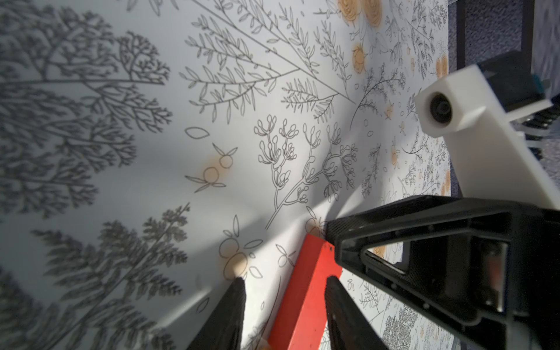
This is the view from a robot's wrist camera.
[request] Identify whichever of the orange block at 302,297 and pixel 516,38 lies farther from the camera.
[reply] pixel 516,38
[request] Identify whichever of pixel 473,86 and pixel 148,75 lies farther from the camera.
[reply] pixel 473,86
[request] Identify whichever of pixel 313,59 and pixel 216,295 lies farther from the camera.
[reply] pixel 313,59
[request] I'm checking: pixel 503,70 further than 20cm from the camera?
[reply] no
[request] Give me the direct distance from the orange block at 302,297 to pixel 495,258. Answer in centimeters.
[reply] roughly 9cm
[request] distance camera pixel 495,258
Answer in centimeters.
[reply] roughly 9cm
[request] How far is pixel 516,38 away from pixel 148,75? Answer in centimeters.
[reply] roughly 57cm
